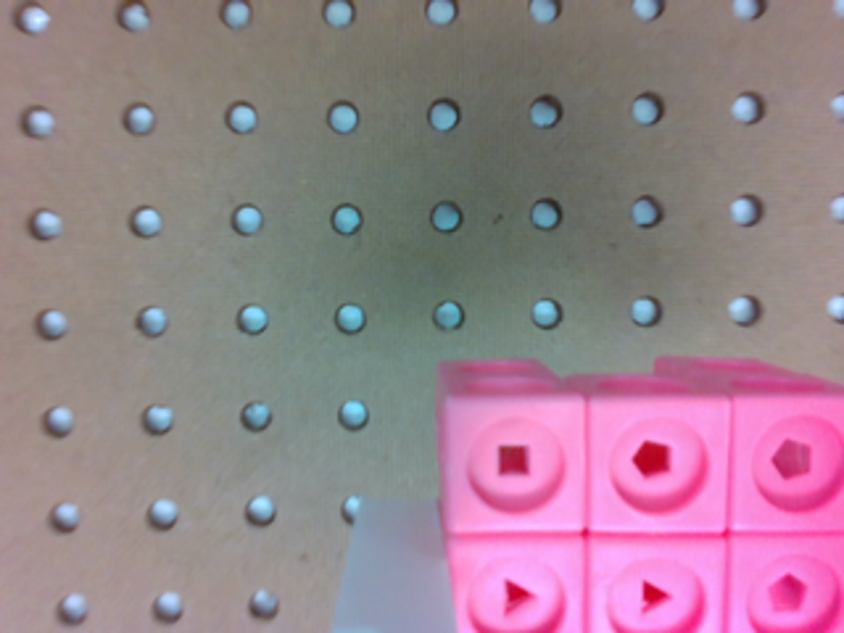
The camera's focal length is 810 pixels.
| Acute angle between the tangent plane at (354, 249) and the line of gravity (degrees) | 90 |
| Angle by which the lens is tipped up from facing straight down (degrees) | 6 |
